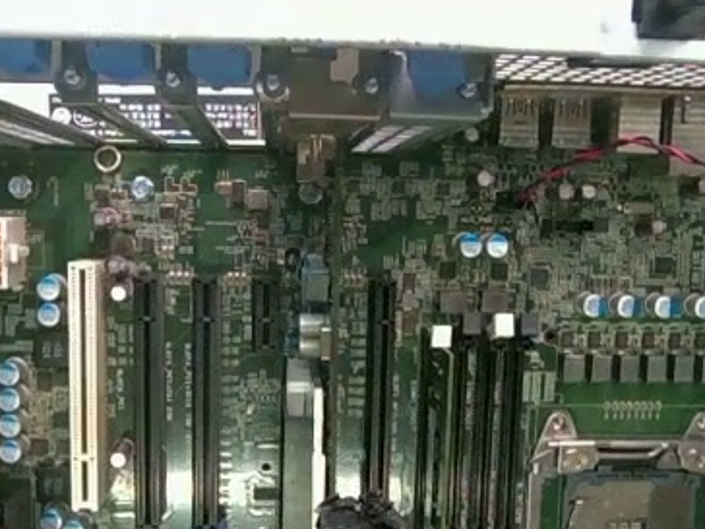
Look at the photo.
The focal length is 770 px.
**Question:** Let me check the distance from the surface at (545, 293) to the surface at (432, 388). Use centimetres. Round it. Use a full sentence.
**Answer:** The distance separating the surface at (545, 293) and the surface at (432, 388) is roughly 5 centimetres.

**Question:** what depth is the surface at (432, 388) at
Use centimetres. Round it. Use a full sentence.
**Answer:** The surface at (432, 388) sits 27 centimetres from the camera.

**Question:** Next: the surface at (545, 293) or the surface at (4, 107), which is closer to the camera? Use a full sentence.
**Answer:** Between the surface at (545, 293) and the surface at (4, 107), the one more in the foreground is the surface at (4, 107).

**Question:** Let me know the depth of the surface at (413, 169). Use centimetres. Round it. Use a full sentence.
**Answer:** The surface at (413, 169) sits 27 centimetres from the camera.

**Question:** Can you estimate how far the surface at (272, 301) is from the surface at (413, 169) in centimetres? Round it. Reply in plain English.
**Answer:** Straight-line distance, the surface at (413, 169) to the surface at (272, 301): 7 centimetres.

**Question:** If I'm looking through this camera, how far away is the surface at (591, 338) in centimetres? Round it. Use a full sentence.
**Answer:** The camera depth at the surface at (591, 338) is 28 centimetres.

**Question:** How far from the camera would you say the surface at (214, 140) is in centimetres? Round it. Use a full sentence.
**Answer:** Looking through the camera, the surface at (214, 140) is about 24 centimetres away.

